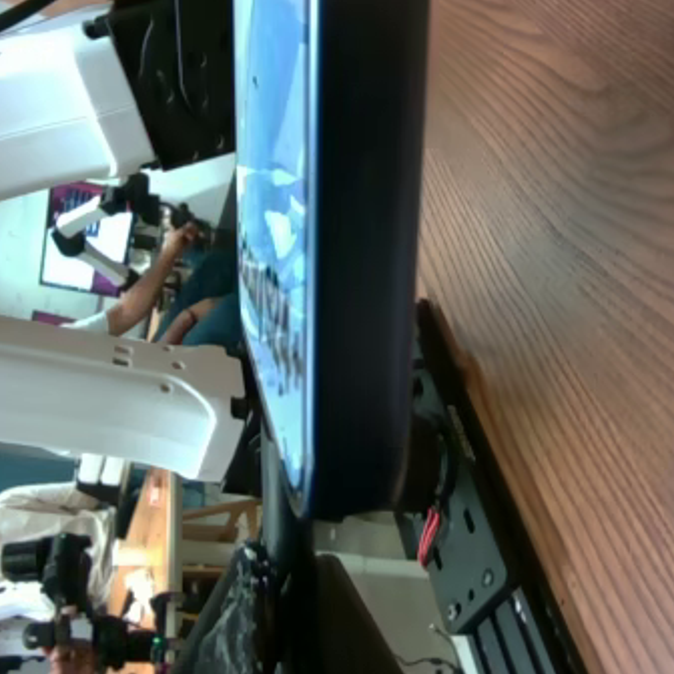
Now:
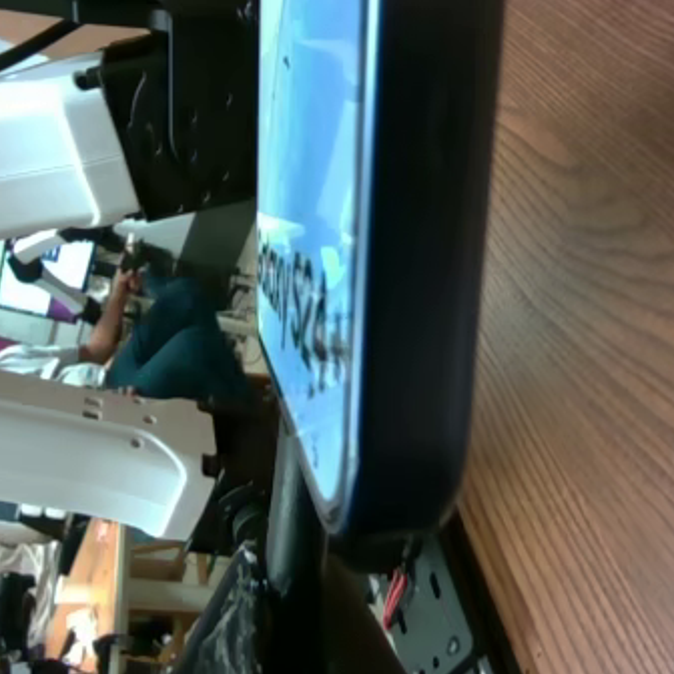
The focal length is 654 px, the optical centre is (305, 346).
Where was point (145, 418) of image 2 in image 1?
[174, 364]
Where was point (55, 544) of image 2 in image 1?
[111, 510]
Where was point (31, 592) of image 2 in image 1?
[87, 552]
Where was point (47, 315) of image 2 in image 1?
[91, 290]
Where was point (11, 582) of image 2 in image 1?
[68, 542]
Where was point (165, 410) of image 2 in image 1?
[194, 356]
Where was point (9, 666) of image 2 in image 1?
[69, 621]
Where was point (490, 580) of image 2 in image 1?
[524, 515]
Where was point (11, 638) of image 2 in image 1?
[70, 595]
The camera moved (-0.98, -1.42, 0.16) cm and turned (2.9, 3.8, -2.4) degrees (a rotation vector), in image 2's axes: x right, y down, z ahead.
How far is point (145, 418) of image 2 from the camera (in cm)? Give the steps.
Same point in image 1: (174, 364)
Lens distortion: small
Corrected for the turn = (174, 364) rotated by (-2.9, -3.8, 2.4) degrees = (126, 391)
Disparity in y = 391 - 418 = -27 px
Pixels from centre = 391 - 346 = 45 px
Depth = (focal length * move down - pixels from centre * move ahead) / disparity = (654 * (-1.42) - 45 * 0.16) / (-27) = (-928.68 - 7.2) / (-27) = -935.88 / (-27) = 34.7 cm
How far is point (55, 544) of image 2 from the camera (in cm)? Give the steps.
Same point in image 1: (111, 510)
Lens distortion: small
Corrected for the turn = (111, 510) rotated by (-2.9, -3.8, 2.4) degrees = (52, 540)
Disparity in y = 540 - 544 = -4 px, too small to triangulate
Estimated depth ~ 208.4 cm
